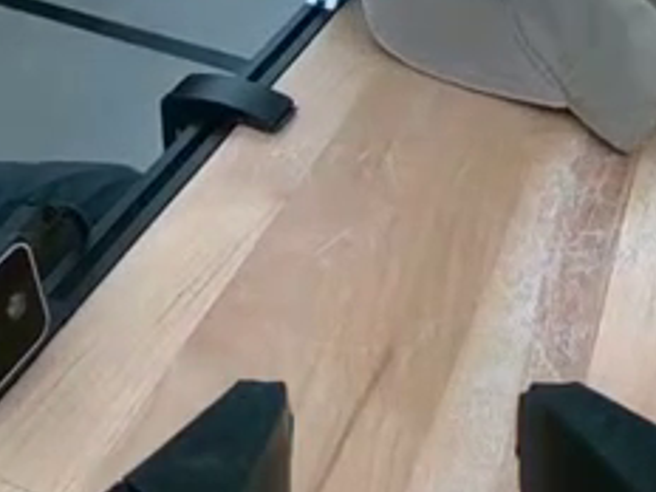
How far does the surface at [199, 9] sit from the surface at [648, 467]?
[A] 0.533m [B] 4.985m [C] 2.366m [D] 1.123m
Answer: [C] 2.366m
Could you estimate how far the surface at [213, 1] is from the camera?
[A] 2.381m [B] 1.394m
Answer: [A] 2.381m
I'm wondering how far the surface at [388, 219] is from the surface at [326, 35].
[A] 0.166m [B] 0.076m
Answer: [A] 0.166m
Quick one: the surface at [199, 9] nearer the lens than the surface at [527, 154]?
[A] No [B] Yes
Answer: [A] No
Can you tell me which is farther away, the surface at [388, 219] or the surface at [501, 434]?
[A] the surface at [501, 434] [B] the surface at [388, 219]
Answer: [B] the surface at [388, 219]
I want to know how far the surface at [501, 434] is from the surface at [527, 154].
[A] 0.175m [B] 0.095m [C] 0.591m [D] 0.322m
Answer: [A] 0.175m
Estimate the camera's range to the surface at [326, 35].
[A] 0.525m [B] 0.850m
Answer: [A] 0.525m
